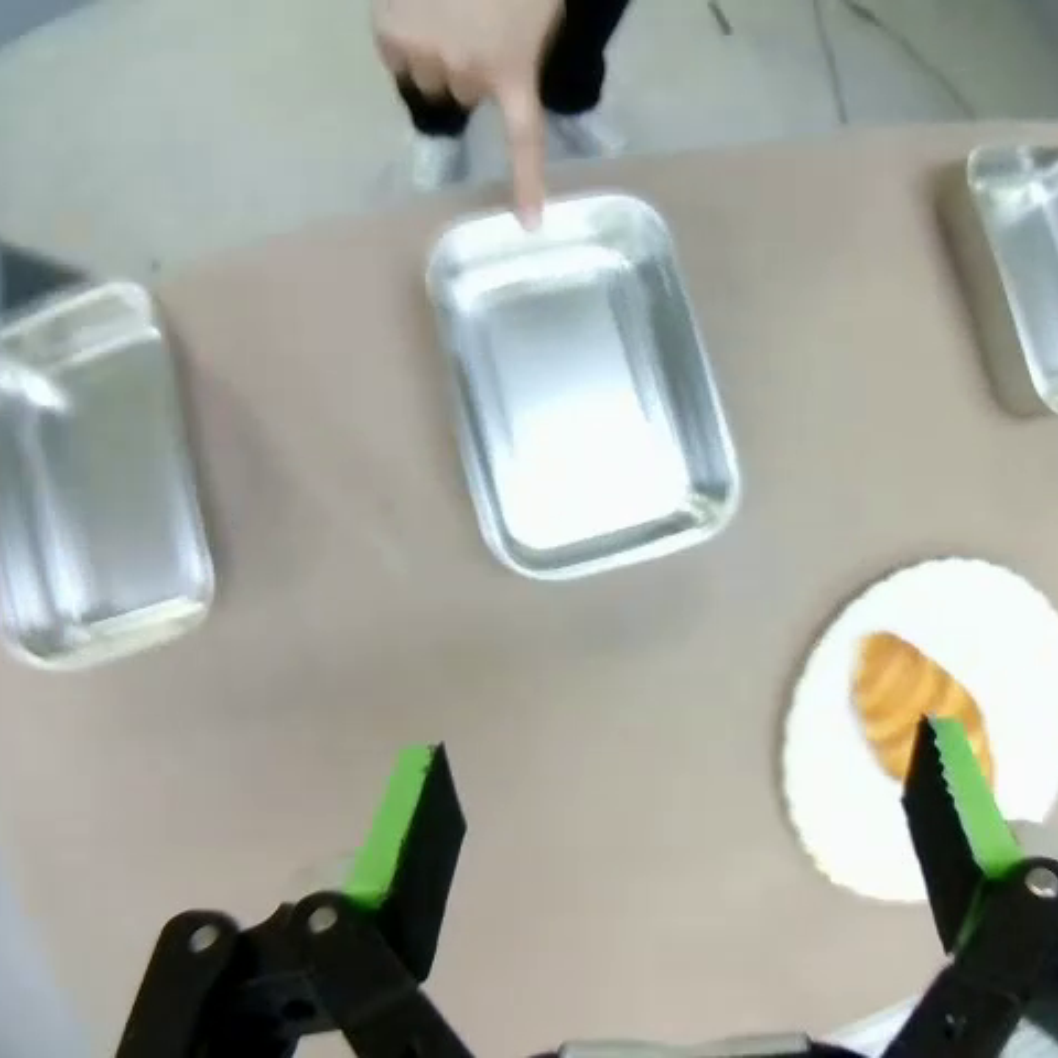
- how long the container in real life
[metres]
= 0.195
- The container: how wide? [metres]
= 0.137
- How far away does the container sit from the point where this was shot? [metres]
= 0.440
